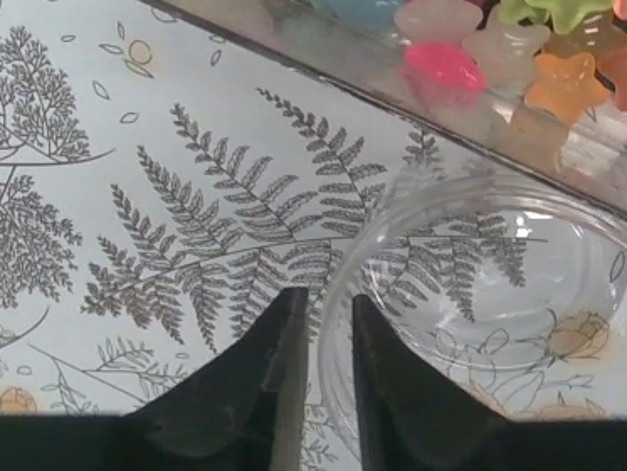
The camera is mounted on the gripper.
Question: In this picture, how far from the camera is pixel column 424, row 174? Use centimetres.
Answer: Roughly 19.5 centimetres.

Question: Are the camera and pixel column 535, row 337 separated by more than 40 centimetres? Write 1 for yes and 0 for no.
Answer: 0

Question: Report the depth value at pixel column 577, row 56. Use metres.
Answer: It's 0.165 metres away.

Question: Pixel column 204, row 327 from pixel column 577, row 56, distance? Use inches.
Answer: Around 5.9 inches, point to point.

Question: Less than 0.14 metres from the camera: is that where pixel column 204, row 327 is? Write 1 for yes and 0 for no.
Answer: 0

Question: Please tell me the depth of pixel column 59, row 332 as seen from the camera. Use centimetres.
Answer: 25.3 centimetres or so.

